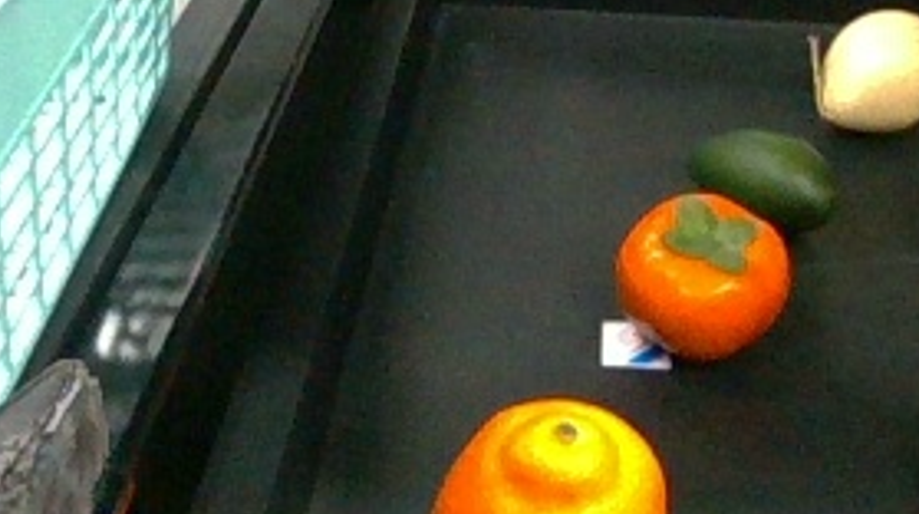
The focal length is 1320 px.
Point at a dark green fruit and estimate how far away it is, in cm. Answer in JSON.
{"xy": [775, 176], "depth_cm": 73.8}
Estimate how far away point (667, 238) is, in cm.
64.9
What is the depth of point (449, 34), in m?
0.975
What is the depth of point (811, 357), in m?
0.673
